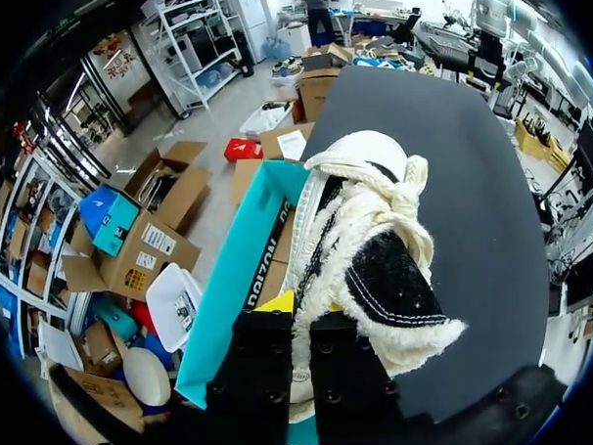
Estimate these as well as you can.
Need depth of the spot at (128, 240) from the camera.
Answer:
about 79.3 centimeters
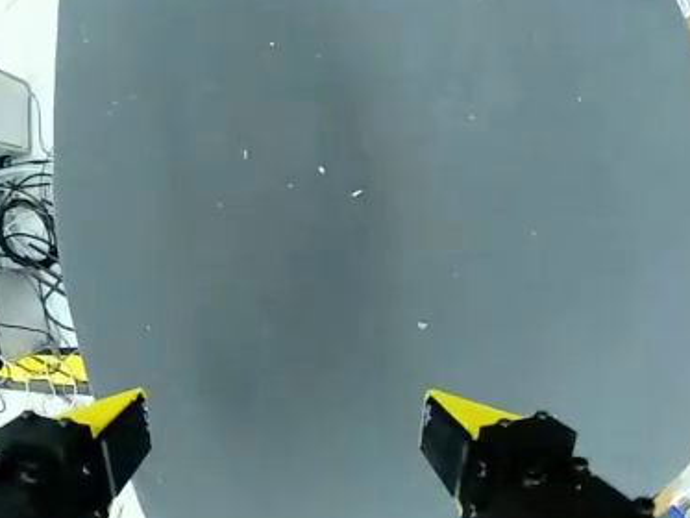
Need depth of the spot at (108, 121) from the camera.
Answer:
about 22.2 centimeters
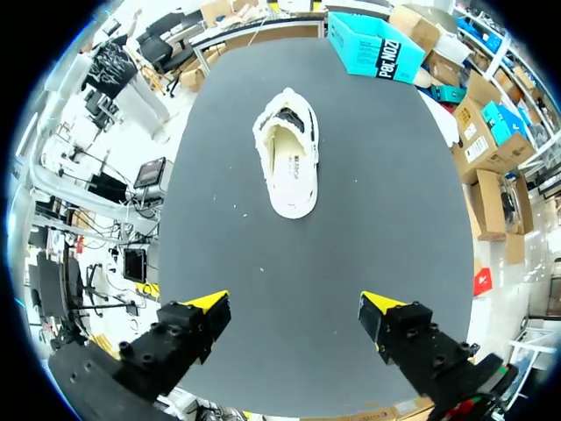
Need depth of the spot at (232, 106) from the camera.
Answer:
about 38.6 centimeters
